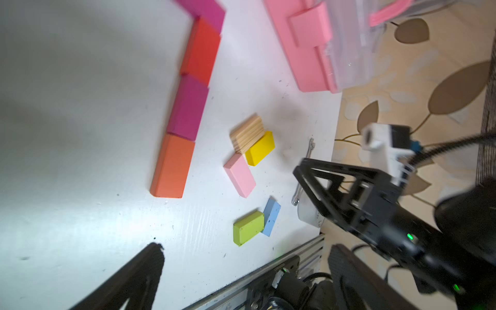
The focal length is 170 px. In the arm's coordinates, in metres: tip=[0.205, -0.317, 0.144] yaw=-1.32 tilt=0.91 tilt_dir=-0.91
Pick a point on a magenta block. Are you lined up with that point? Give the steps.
Magenta block: pixel (185, 119)
Where the gripper would land if lowered vertically: (156, 196)
Offset right in the image ≈ 0.032 m
Offset up in the image ≈ 0.070 m
Image right, in the arm's axes = (cos(yaw), sin(yaw)) = (cos(-1.32), sin(-1.32)) = (0.248, -0.969)
Image up, in the arm's axes = (-sin(yaw), cos(yaw)) = (0.969, 0.248)
Move = offset right · image right + offset up · image up = 0.032 · (0.248, -0.969) + 0.070 · (0.969, 0.248) = (0.076, -0.014) m
Goal = tip + move = (0.205, -0.317) + (0.076, -0.014) = (0.281, -0.331) m
Distance to move = √(0.076² + (-0.014)²) = 0.077 m
Lined up (within 0.02 m)? 0.077 ≥ 0.02, so no
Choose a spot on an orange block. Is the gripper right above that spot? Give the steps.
Orange block: pixel (176, 151)
Where the gripper would land if lowered vertically: (156, 196)
Offset right in the image ≈ 0.022 m
Offset up in the image ≈ 0.040 m
Image right, in the arm's axes = (cos(yaw), sin(yaw)) = (cos(-1.32), sin(-1.32)) = (0.248, -0.969)
Image up, in the arm's axes = (-sin(yaw), cos(yaw)) = (0.969, 0.248)
Move = offset right · image right + offset up · image up = 0.022 · (0.248, -0.969) + 0.040 · (0.969, 0.248) = (0.044, -0.011) m
Goal = tip + move = (0.205, -0.317) + (0.044, -0.011) = (0.249, -0.328) m
Distance to move = √(0.044² + (-0.011)²) = 0.045 m
Lined up (within 0.02 m)? 0.045 ≥ 0.02, so no
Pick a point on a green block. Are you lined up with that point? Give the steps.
Green block: pixel (248, 226)
Where the gripper would land if lowered vertically: (156, 196)
Offset right in the image ≈ 0.130 m
Offset up in the image ≈ -0.084 m
Image right, in the arm's axes = (cos(yaw), sin(yaw)) = (cos(-1.32), sin(-1.32)) = (0.248, -0.969)
Image up, in the arm's axes = (-sin(yaw), cos(yaw)) = (0.969, 0.248)
Move = offset right · image right + offset up · image up = 0.130 · (0.248, -0.969) + (-0.084) · (0.969, 0.248) = (-0.049, -0.147) m
Goal = tip + move = (0.205, -0.317) + (-0.049, -0.147) = (0.156, -0.464) m
Distance to move = √((-0.049)² + (-0.147)²) = 0.155 m
Lined up (within 0.02 m)? 0.155 ≥ 0.02, so no
